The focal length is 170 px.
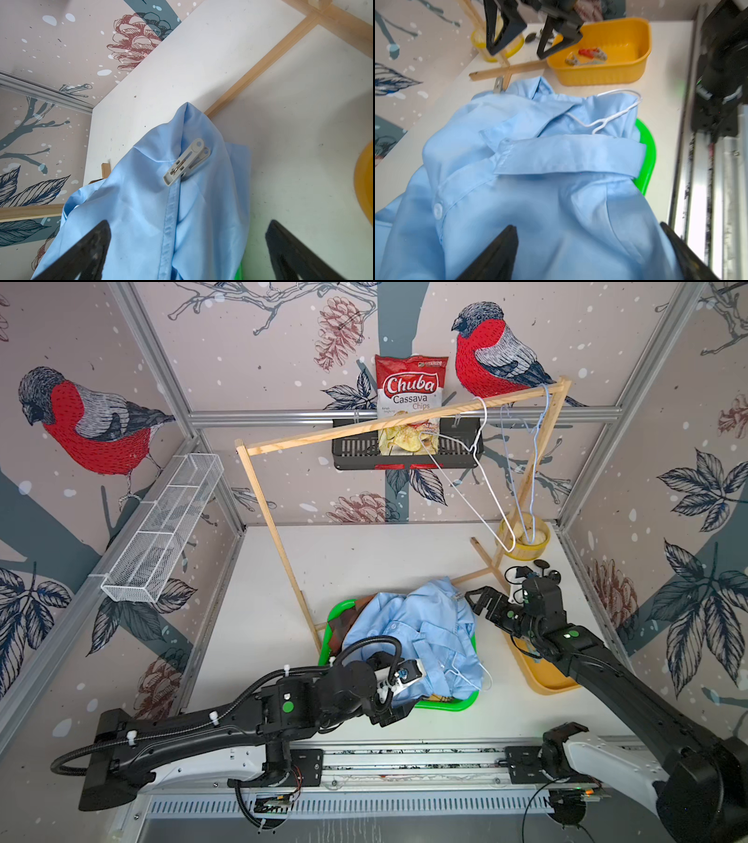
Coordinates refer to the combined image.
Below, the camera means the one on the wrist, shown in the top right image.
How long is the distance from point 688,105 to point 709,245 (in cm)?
23.3

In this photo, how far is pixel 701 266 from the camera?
61mm

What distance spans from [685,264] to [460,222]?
0.17 meters

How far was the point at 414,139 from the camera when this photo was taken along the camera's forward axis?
54.7cm

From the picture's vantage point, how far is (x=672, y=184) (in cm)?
27.1

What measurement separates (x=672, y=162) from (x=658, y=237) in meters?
0.25

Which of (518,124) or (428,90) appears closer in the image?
(518,124)

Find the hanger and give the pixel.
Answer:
(603,121)

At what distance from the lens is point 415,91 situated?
611mm

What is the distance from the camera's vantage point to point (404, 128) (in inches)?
23.73

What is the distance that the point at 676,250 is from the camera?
0.07m

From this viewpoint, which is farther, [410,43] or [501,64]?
[410,43]

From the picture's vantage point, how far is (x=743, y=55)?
0.674 feet

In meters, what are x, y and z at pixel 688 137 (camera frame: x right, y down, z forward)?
(0.234, -0.005, 0.294)

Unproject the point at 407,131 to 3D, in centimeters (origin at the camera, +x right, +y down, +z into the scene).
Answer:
(-47.9, -2.7, 61.1)

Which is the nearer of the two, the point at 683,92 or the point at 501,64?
the point at 683,92

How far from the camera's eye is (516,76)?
55.0cm
